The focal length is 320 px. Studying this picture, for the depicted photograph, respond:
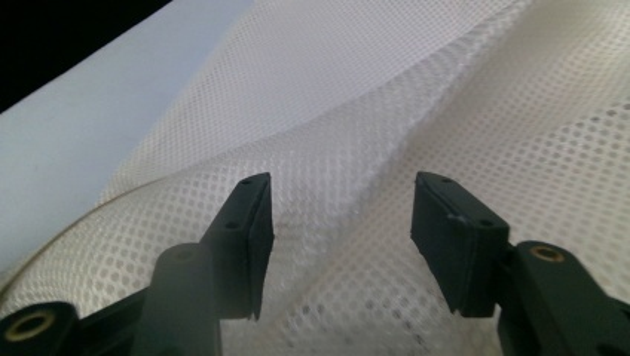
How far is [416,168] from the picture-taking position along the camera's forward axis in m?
0.16

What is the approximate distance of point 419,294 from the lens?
0.343 feet

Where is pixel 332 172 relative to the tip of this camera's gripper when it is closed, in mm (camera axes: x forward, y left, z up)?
(46, 0, 9)

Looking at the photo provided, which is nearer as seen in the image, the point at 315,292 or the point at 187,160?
the point at 315,292

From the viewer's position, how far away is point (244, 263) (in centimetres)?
7.7

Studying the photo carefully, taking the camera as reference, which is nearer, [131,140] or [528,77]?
[528,77]

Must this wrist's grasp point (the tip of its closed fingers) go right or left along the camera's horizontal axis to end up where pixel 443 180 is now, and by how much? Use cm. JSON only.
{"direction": "right", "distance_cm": 3.1}

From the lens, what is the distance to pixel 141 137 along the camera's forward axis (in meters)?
0.25

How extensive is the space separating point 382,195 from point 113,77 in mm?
293

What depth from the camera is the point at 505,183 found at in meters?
0.14

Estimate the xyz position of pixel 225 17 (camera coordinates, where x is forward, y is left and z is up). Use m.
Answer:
(0.312, 0.087, 0.156)

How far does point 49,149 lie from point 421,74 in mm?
302

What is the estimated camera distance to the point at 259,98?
0.766 ft

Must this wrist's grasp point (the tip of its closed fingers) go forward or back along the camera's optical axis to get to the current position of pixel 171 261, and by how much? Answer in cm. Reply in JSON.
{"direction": "back", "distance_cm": 4.3}

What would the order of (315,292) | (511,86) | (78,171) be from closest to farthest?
(315,292), (511,86), (78,171)

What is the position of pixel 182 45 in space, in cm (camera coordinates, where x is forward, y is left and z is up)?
(30.7, 12.6, 12.7)

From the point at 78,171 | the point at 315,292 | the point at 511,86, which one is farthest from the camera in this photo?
the point at 78,171

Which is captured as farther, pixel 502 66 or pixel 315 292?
pixel 502 66

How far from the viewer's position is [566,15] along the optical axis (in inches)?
6.91

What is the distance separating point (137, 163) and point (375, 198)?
17.5 centimetres

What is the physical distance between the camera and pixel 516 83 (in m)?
0.17

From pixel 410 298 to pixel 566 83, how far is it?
14.5 cm

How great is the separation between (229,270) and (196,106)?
20.1 centimetres

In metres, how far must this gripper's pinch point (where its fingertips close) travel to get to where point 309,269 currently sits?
0.03

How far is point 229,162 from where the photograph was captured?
0.18 meters

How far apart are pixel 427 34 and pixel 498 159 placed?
10.5 centimetres

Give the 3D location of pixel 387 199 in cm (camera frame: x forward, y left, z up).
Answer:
(15.5, -3.5, -1.0)
